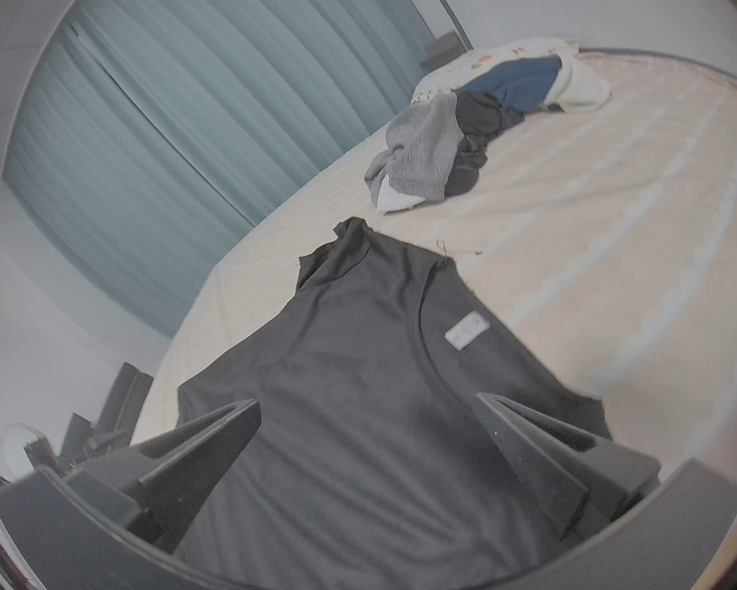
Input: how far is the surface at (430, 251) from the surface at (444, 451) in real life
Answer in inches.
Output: approximately 7.7 inches
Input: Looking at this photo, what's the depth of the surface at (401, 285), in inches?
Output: approximately 10.0 inches
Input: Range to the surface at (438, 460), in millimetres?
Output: approximately 137 millimetres
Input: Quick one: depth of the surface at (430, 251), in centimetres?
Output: approximately 25.5 centimetres
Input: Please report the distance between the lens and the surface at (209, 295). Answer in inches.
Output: approximately 34.4 inches
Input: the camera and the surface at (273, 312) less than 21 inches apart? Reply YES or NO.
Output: YES
